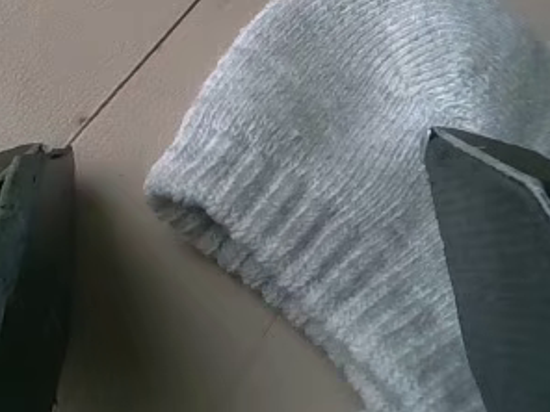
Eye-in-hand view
(1) camera to point column 433, row 173 distance pls
(in cm)
Solution: 10.1 cm.
(2) What's the range from the camera to point column 262, row 294 in cm?
Solution: 10.4 cm.
(3) Is point column 149, row 153 nearer to the camera than point column 467, row 247, or the other way round?
Solution: Point column 467, row 247.
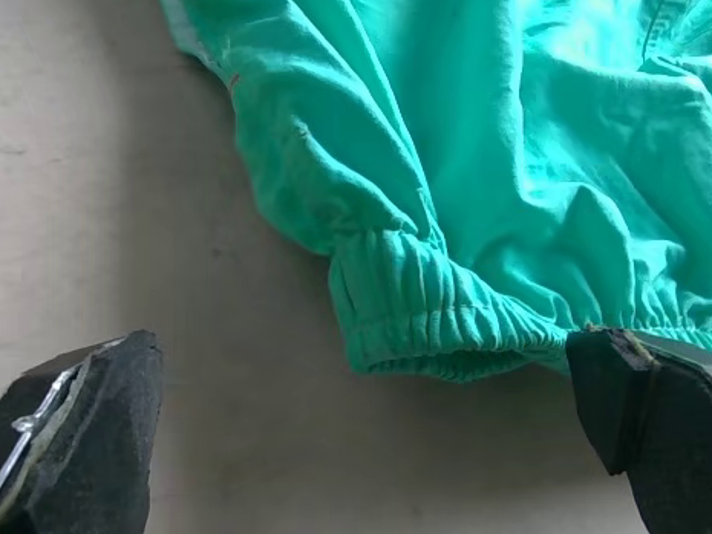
(4) camera to point column 144, row 124 distance pls
(in cm)
Solution: 15.7 cm.
(5) What's the range from the camera to point column 703, row 481 in cm?
Solution: 7.3 cm.
(6) Is point column 97, row 505 nearer to the camera than point column 337, row 465, or the other way round?
Solution: Point column 97, row 505.
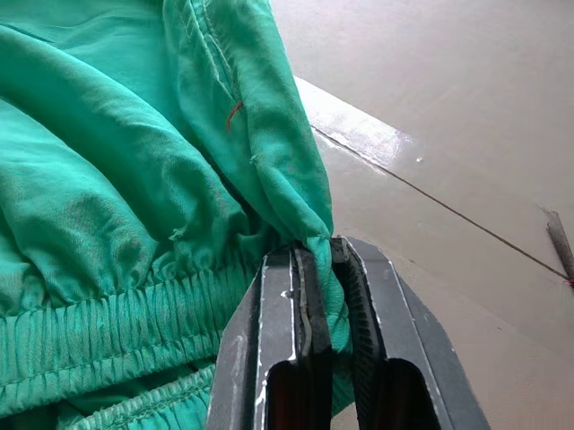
(7) camera to point column 209, row 107 distance pls
(in cm)
Solution: 11.5 cm.
(8) What's the range from the camera to point column 73, row 209 in cm?
Solution: 9.9 cm.
(9) Is point column 221, row 349 nearer to the camera than point column 146, row 109, or the other way round?
Solution: Point column 221, row 349.
